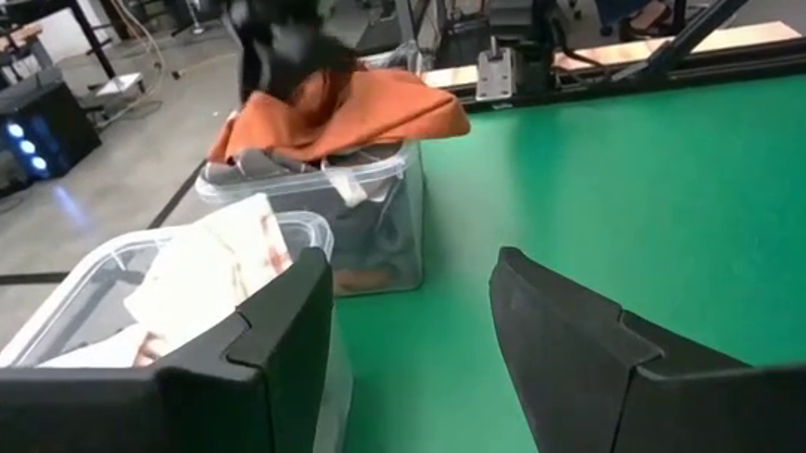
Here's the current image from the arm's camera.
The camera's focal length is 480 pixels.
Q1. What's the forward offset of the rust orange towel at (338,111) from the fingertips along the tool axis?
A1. 31.1 cm

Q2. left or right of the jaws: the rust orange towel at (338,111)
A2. left

